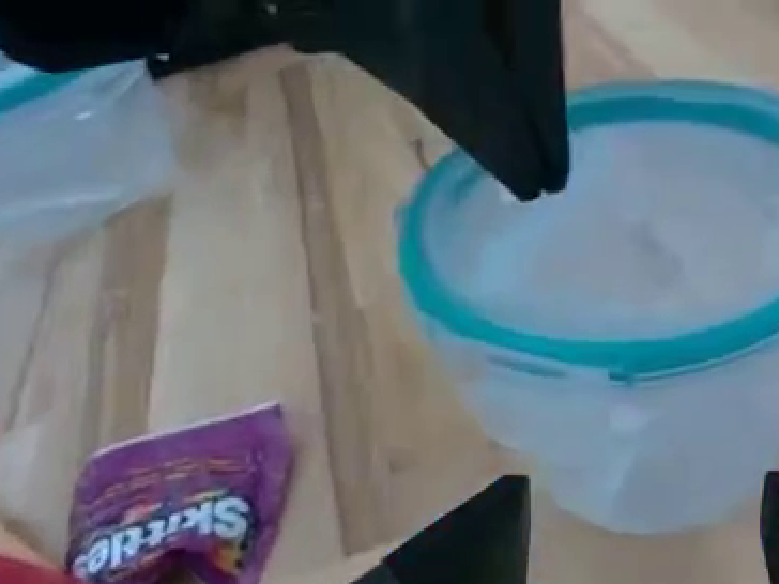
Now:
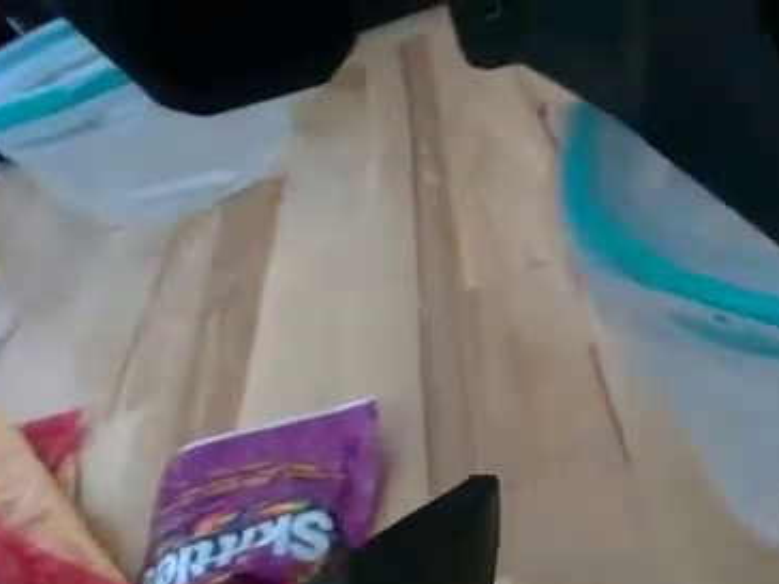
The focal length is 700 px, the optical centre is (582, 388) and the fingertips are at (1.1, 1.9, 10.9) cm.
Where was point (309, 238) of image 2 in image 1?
[200, 258]
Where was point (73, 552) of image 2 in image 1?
out of view
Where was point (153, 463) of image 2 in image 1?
[61, 466]
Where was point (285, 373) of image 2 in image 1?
[188, 384]
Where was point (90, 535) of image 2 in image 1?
[8, 530]
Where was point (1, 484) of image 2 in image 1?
out of view
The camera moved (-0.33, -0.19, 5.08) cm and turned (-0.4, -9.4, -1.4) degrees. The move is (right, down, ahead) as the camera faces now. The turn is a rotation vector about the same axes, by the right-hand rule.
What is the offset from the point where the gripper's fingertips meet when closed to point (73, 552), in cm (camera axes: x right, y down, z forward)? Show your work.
Same point in image 1: out of view, so can't triangulate
Depth by eye ≈ 19.3 cm
Right of the camera ≈ -14.2 cm
Down from the camera ≈ 4.6 cm
Offset = (right, down, depth) − fingertips = (-14.2, 4.6, 19.3) − (1.1, 1.9, 10.9) = (-15.3, 2.7, 8.4) cm
Is that point where the fingertips would close? no
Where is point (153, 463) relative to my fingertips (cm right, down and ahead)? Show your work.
Same point in image 1: (61, 466)
Lens distortion: small
With the camera's turn undone = (61, 466) rotated by (0.4, 9.4, 1.4) degrees = (220, 443)
Parallax in x = 220 − 153 = 67 px
Pixels from centre = 220 − 582 = -362 px
Depth = (focal length × move right − pixels from centre × move ahead) ÷ parallax = (700 × (-0.33) − (-362) × 5.08) ÷ 67 = (-231 − (-1838.96)) ÷ 67 = 1607.96 ÷ 67 = 24.0 cm
Right of the camera ≈ -14.9 cm
Down from the camera ≈ 2.6 cm
Offset = (right, down, depth) − fingertips = (-14.9, 2.6, 24.0) − (1.1, 1.9, 10.9) = (-16.0, 0.7, 13.1) cm
Is that point where the fingertips would close? no
